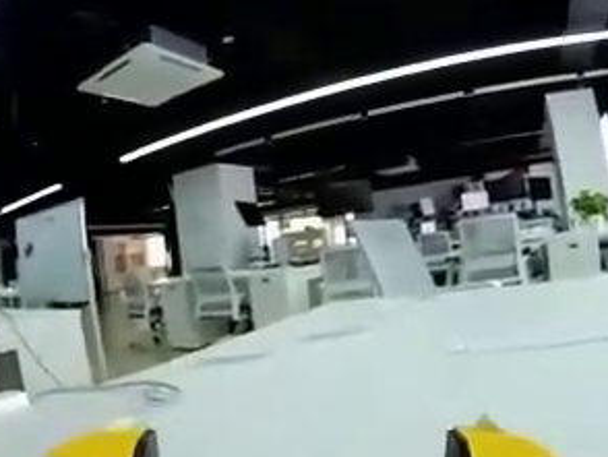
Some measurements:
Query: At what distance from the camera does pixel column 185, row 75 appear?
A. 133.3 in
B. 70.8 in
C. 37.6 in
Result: A
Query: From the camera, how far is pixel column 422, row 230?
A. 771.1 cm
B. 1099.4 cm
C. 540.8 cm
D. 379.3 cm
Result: C
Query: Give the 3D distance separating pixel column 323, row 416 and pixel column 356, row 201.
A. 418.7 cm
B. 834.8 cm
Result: A
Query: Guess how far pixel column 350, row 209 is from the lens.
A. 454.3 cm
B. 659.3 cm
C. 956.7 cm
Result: A
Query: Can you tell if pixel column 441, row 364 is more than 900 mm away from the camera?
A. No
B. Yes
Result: A
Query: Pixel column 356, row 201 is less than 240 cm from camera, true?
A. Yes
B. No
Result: B
